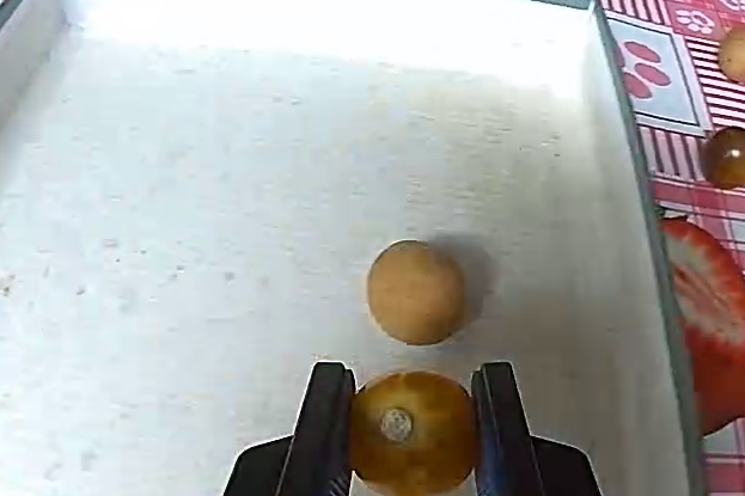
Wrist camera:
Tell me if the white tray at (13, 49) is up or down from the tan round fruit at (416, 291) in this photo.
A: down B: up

B: up

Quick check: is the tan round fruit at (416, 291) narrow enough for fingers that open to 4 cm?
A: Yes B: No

A: Yes

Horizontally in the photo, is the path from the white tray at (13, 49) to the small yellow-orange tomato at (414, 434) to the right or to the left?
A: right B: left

A: right

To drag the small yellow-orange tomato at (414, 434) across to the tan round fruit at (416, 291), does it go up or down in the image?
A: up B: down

A: up

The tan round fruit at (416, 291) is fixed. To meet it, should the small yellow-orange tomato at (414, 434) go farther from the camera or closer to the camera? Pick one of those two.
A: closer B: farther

B: farther

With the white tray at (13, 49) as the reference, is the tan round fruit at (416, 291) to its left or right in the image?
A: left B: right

B: right

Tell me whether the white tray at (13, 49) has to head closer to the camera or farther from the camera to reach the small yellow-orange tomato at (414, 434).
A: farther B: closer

B: closer

